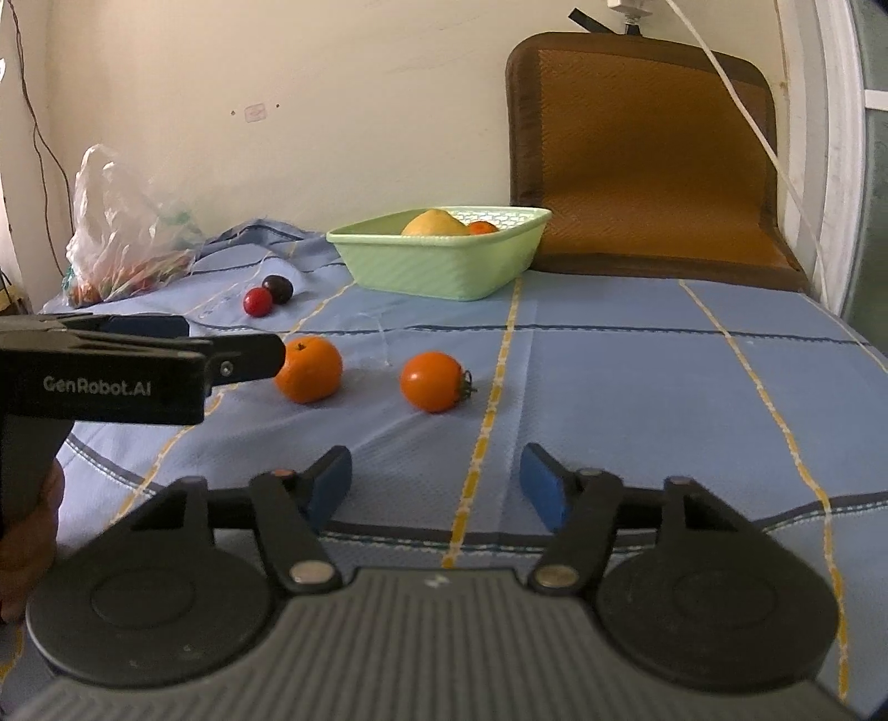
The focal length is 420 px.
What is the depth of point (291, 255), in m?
0.519
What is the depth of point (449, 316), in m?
0.293
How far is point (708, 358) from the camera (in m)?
0.214
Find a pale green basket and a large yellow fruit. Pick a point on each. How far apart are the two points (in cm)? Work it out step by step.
Pale green basket: at (433, 266), depth ≈ 30.5 cm
Large yellow fruit: at (433, 221), depth ≈ 31.3 cm
Offset across the image ≈ 3.8 cm
Depth offset = 31.3 − 30.5 = 0.8 cm
Straight-line distance = √(offset across the image² + depth offset²) = √(3.8² + 0.8²) = 3.9 cm
